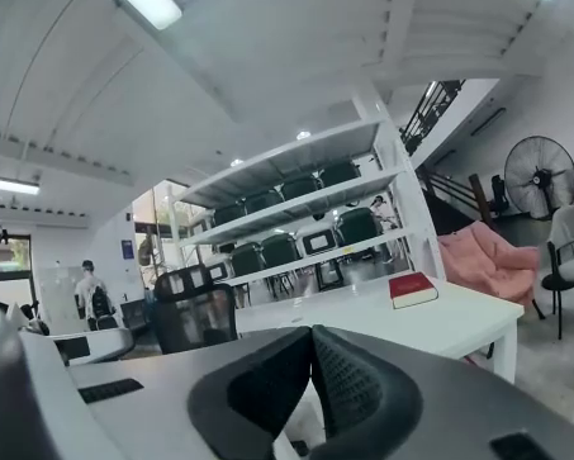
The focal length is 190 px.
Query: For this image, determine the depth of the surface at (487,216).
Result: 2.93 m.
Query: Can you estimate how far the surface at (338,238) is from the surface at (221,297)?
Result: 0.94 m.
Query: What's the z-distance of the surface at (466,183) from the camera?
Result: 3.99 m.
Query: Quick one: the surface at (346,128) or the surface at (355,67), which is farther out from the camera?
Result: The surface at (355,67).
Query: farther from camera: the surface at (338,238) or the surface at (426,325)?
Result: The surface at (338,238).
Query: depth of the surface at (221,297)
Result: 1.10 m.
